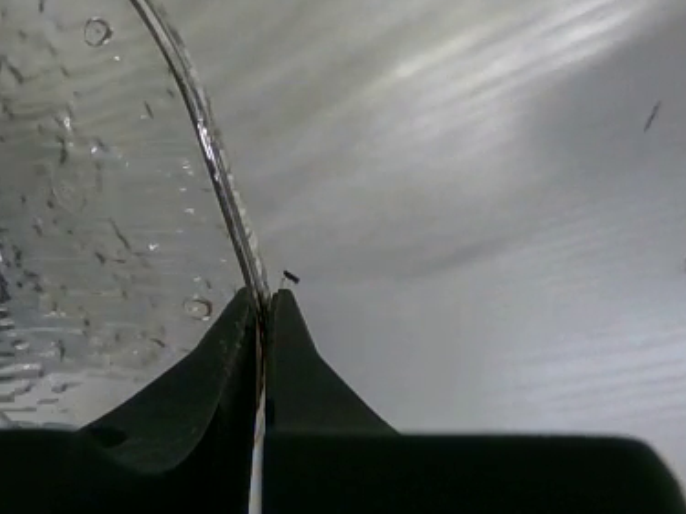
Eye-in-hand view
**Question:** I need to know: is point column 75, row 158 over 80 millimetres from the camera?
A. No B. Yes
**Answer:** B

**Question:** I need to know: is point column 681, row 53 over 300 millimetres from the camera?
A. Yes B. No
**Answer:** B

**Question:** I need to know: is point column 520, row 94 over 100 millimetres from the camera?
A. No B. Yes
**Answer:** B

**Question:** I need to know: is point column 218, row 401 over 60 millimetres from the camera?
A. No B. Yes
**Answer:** B

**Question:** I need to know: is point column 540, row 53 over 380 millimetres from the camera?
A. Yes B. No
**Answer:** B

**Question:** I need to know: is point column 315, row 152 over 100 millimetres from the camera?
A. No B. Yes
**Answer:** B

